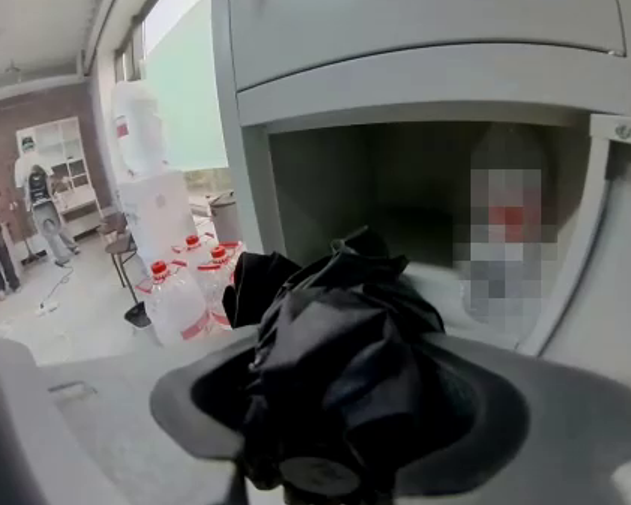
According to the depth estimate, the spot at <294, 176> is 24.2 cm from the camera.
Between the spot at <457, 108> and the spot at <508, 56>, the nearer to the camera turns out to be the spot at <508, 56>.
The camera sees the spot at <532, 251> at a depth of 15.2 cm.
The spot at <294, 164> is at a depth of 23.8 cm.
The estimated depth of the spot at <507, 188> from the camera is 15.0 cm.
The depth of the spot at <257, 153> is 19.4 cm.
